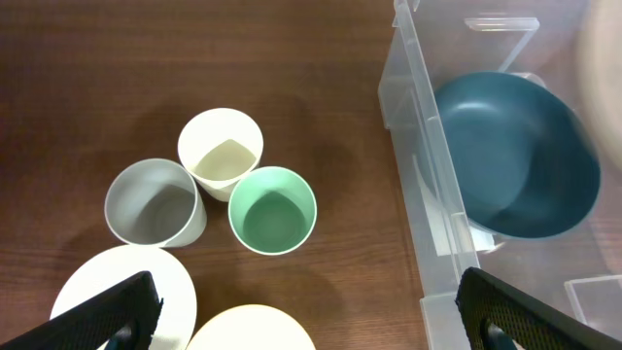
Which way, right or left, would I slide the gripper in a photo edit to move it toward the grey cup at (x=156, y=217)?
Answer: left
If the photo were rotated 180 degrees, which side of the grey cup at (x=156, y=217) would the green cup at (x=273, y=207) be on, left or right?
Answer: left
